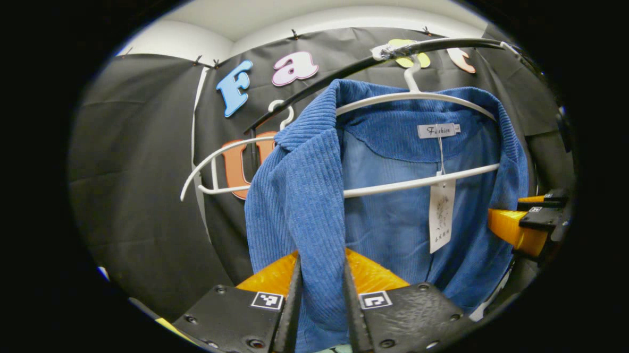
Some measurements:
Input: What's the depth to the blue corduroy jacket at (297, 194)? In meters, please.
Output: roughly 0.105 m
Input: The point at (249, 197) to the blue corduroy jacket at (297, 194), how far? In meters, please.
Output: roughly 0.064 m
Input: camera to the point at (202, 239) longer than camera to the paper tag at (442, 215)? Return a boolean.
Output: true
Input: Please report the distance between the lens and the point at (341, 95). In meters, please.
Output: roughly 0.129 m
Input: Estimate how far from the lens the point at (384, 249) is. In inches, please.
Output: roughly 5.6 in
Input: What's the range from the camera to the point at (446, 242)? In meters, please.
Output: roughly 0.129 m
